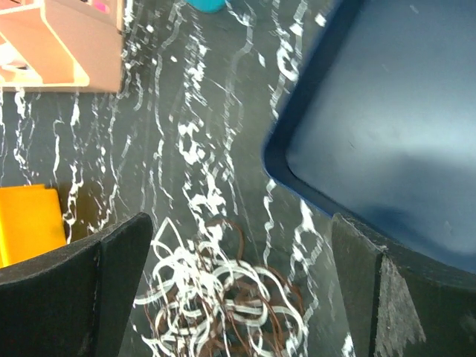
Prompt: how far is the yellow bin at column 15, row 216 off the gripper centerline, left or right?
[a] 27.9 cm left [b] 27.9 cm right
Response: [a]

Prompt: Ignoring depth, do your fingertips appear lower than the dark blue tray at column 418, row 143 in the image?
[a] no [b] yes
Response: [b]

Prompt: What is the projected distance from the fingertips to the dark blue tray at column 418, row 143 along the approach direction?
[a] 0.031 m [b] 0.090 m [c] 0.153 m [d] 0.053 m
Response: [b]

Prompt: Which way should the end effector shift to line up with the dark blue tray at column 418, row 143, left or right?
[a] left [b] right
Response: [b]

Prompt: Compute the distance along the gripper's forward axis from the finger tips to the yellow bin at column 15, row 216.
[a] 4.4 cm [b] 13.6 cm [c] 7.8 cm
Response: [b]

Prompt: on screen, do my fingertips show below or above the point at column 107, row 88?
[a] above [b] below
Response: [b]

